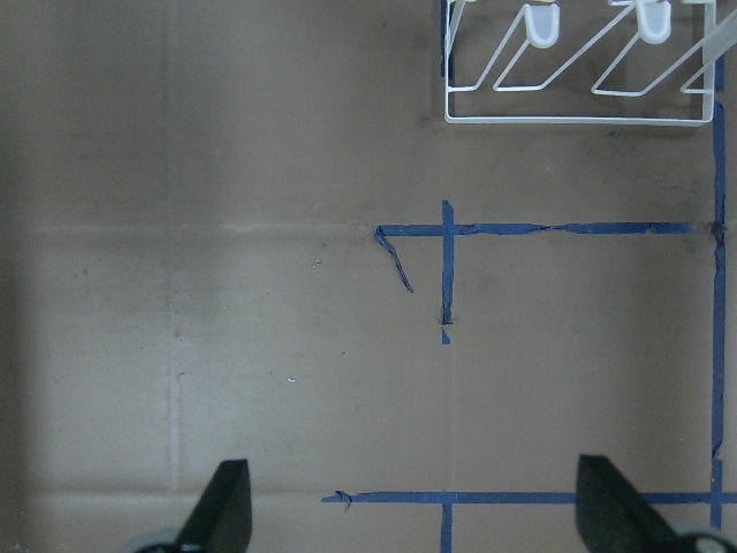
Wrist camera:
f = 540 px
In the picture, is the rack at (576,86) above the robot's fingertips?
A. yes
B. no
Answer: A
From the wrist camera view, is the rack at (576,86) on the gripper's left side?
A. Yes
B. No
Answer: B
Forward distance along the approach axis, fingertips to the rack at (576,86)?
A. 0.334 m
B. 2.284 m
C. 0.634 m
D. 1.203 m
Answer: A
